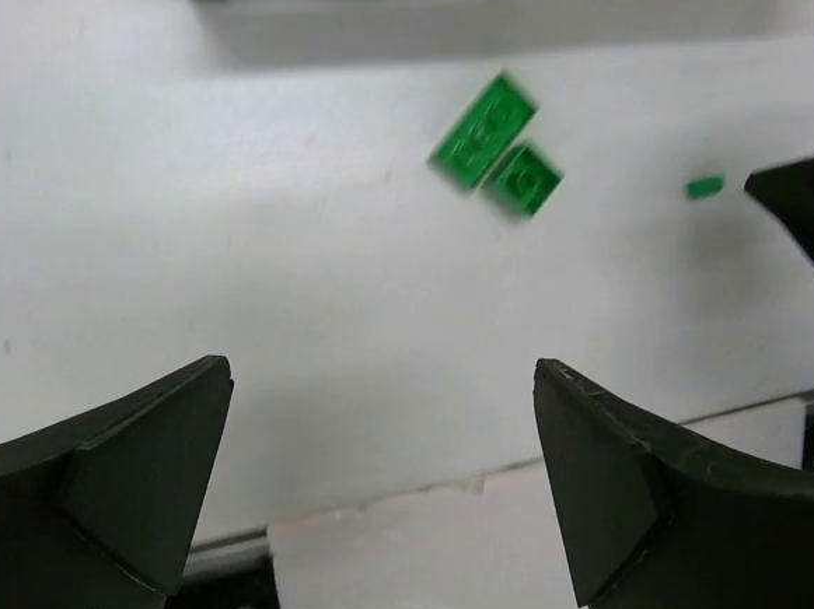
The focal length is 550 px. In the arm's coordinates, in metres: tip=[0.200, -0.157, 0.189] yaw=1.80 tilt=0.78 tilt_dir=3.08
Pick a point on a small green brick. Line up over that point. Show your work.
Small green brick: at (500, 112)
Spot straight below the gripper: (307, 292)
Offset right in the image ≈ 0.114 m
Offset up in the image ≈ 0.106 m
Image right, in the arm's axes = (cos(yaw), sin(yaw)) = (cos(1.80), sin(1.80)) = (-0.227, 0.974)
Image up, in the arm's axes = (-sin(yaw), cos(yaw)) = (-0.974, -0.227)
Move = offset right × image right + offset up × image up = 0.114 × (-0.227, 0.974) + 0.106 × (-0.974, -0.227) = (-0.129, 0.087) m
Target = tip + move = (0.200, -0.157) + (-0.129, 0.087) = (0.071, -0.070) m
Distance to move = √((-0.129)² + 0.087²) = 0.156 m
Already lined up (within 0.02 m)? 0.156 ≥ 0.02, so no
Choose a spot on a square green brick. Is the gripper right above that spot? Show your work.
Square green brick: at (526, 179)
Spot straight below the gripper: (307, 292)
Offset right in the image ≈ 0.128 m
Offset up in the image ≈ 0.067 m
Image right, in the arm's axes = (cos(yaw), sin(yaw)) = (cos(1.80), sin(1.80)) = (-0.227, 0.974)
Image up, in the arm's axes = (-sin(yaw), cos(yaw)) = (-0.974, -0.227)
Move = offset right × image right + offset up × image up = 0.128 × (-0.227, 0.974) + 0.067 × (-0.974, -0.227) = (-0.094, 0.109) m
Target = tip + move = (0.200, -0.157) + (-0.094, 0.109) = (0.106, -0.048) m
Distance to move = √((-0.094)² + 0.109²) = 0.144 m
Lined up (within 0.02 m)? 0.144 ≥ 0.02, so no
